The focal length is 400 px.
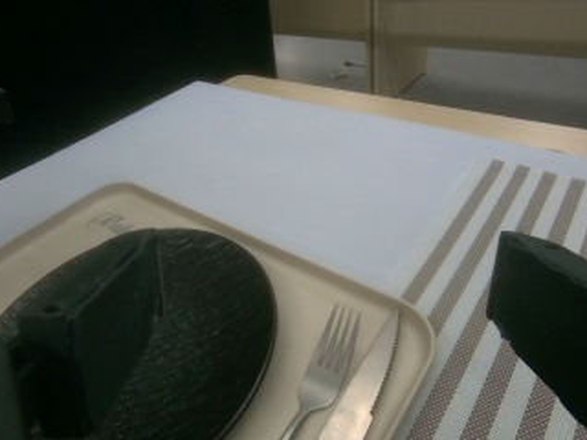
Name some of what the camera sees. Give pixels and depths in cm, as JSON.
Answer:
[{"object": "dark plate", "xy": [173, 321], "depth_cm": 27.9}]

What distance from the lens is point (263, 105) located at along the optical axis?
1.855 ft

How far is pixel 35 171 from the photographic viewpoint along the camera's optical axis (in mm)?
498

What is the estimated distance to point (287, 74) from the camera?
2.422 metres

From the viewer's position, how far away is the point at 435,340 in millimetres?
243

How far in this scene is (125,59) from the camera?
43.52 inches

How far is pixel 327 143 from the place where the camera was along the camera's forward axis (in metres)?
0.463

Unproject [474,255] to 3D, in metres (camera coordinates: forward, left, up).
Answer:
(0.306, -0.138, -0.027)

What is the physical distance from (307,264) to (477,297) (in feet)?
0.402

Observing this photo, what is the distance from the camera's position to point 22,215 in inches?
16.74

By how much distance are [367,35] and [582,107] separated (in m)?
0.917

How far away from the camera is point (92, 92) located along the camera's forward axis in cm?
105.8

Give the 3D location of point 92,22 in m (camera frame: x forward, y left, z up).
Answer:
(1.024, 0.524, 0.514)

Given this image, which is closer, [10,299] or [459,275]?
[459,275]

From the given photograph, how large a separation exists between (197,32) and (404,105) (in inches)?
36.40

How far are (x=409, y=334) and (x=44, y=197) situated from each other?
1.374 feet

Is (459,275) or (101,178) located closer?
(459,275)
